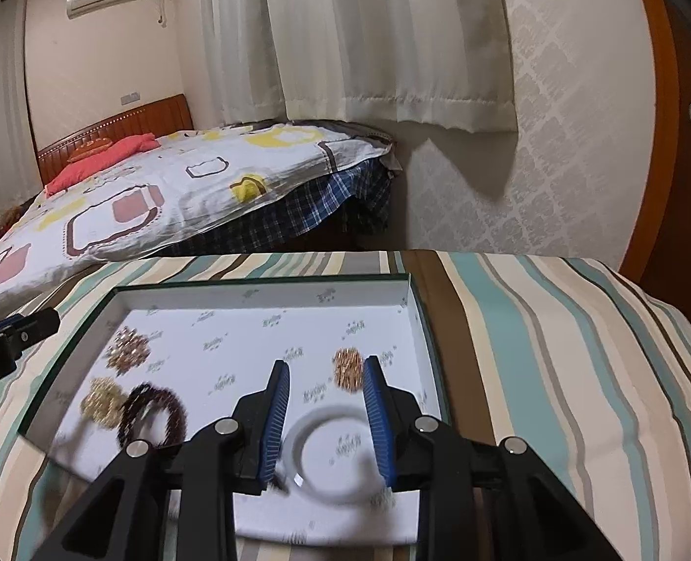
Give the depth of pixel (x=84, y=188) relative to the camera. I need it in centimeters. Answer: 90.0
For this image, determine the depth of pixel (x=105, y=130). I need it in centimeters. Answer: 161.3
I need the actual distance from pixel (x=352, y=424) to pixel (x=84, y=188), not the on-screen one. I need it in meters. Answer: 1.441
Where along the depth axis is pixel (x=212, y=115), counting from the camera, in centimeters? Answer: 186.3
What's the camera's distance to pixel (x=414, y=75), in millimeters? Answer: 640
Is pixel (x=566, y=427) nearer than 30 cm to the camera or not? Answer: Yes
